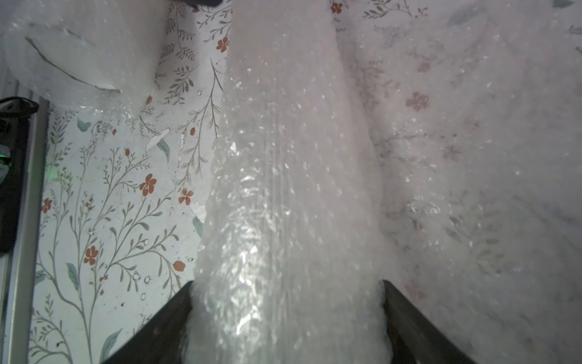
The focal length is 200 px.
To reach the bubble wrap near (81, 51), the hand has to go left.
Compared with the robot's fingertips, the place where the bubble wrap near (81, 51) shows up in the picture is higher.
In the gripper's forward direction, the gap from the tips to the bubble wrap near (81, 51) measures 0.148 m.
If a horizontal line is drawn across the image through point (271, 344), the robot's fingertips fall above it.
